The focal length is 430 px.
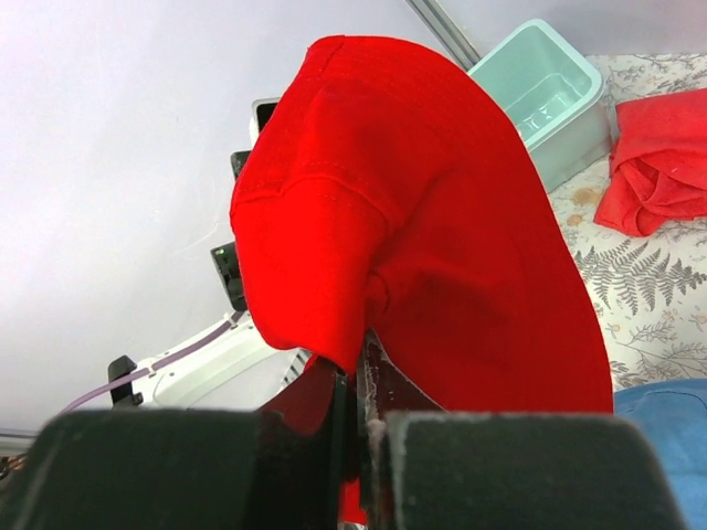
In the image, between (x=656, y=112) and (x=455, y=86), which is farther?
(x=656, y=112)

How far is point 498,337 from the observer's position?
0.535 ft

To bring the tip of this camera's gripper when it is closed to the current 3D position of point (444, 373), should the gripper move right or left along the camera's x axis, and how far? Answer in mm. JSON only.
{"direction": "right", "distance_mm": 32}

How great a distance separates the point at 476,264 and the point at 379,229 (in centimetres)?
4.6

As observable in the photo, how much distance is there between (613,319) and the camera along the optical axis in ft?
1.824

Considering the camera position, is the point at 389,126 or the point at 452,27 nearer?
the point at 389,126

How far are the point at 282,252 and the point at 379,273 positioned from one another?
3.1cm

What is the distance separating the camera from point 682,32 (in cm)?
58.7

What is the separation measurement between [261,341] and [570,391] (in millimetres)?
352

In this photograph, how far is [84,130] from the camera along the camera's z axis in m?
0.625

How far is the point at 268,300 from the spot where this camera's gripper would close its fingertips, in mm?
32

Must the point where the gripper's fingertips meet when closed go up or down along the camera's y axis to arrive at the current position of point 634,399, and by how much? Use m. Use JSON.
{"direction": "down", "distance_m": 0.105}

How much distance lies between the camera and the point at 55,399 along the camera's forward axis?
74.4 centimetres

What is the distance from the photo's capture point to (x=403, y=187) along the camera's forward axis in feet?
0.496

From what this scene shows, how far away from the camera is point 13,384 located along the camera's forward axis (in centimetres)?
70.3

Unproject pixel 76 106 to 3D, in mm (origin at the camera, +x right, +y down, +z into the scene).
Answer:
(-400, -233, 609)

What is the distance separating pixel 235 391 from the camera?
3.037ft

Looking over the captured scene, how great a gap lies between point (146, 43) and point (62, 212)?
0.282 meters

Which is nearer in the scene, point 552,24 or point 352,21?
point 552,24

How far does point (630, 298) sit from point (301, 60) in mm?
632

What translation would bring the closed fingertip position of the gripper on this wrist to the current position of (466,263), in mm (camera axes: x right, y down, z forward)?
(41, -21, 12)

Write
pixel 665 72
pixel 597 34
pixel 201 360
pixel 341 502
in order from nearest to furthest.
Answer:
pixel 341 502, pixel 201 360, pixel 665 72, pixel 597 34

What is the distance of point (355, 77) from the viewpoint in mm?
157

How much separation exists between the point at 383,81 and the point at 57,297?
731mm

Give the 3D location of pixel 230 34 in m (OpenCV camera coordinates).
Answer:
(-0.200, -0.370, 0.673)

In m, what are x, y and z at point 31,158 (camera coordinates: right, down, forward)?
(-0.463, -0.159, 0.607)

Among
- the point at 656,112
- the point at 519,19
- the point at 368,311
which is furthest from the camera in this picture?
the point at 519,19
